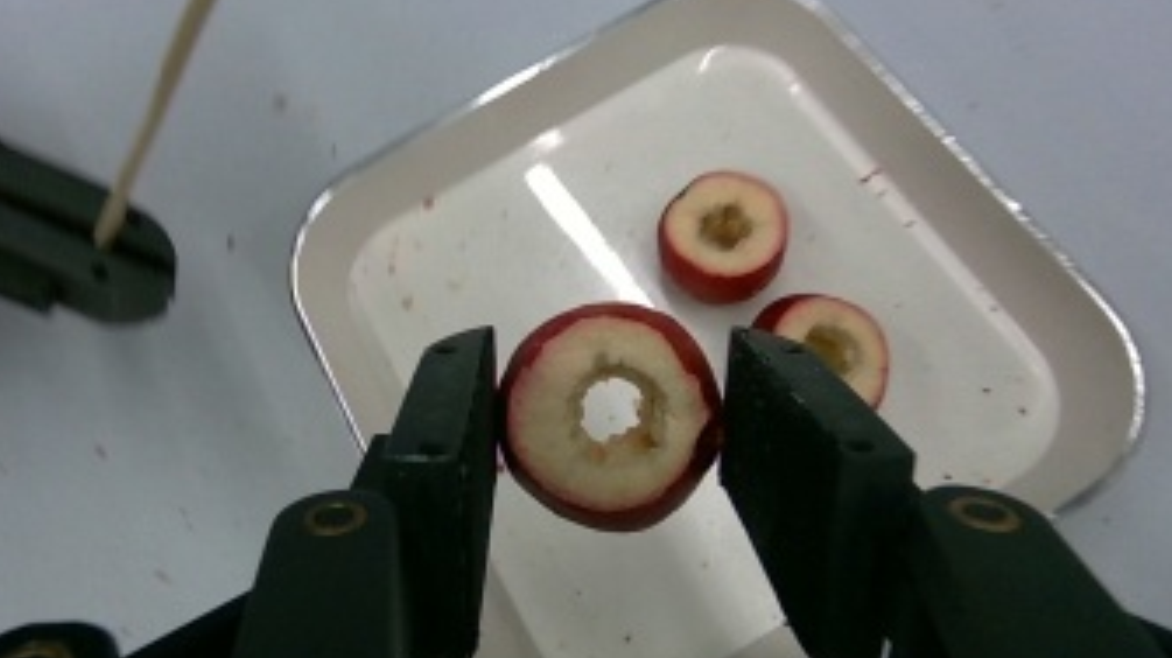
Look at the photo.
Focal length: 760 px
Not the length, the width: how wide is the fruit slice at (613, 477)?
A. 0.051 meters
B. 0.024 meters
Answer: B
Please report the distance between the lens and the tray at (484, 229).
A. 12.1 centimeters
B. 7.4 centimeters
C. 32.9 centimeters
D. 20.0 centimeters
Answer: D
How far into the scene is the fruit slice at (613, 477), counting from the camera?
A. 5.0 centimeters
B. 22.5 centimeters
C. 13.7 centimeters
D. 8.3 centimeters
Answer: D
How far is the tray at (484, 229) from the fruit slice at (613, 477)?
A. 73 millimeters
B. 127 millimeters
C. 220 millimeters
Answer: B
